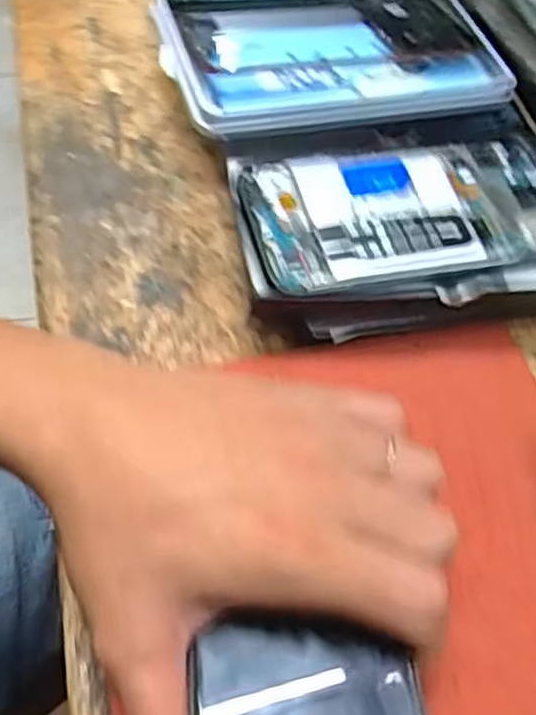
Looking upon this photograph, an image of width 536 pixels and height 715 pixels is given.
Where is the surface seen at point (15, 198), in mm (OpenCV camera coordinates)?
(-442, -279, 1267)

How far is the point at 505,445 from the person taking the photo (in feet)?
1.04

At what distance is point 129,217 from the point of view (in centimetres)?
35.6

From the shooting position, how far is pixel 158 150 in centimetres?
38.5

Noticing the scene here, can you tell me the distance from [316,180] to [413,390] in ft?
0.34

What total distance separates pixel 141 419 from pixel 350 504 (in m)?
0.07

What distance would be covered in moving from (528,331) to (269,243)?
134mm

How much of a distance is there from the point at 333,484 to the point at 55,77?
0.29m

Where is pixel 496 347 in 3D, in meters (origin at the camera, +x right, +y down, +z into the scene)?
(0.105, -0.005, 0.341)

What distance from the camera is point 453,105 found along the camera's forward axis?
15.22 inches

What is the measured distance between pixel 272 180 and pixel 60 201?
4.14 inches

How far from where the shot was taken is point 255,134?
35.8 centimetres

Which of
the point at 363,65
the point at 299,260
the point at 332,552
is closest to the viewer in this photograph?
the point at 332,552

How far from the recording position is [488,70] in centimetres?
39.0

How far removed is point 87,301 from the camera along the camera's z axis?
0.33m

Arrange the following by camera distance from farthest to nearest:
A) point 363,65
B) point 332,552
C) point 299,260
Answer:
1. point 363,65
2. point 299,260
3. point 332,552

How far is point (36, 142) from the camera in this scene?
0.37m

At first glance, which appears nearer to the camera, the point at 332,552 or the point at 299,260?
the point at 332,552

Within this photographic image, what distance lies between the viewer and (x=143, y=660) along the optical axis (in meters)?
0.23

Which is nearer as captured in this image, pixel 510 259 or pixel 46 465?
pixel 46 465

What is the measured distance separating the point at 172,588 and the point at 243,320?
0.14 m

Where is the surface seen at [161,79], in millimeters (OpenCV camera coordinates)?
(-61, -159, 409)

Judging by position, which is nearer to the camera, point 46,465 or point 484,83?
point 46,465
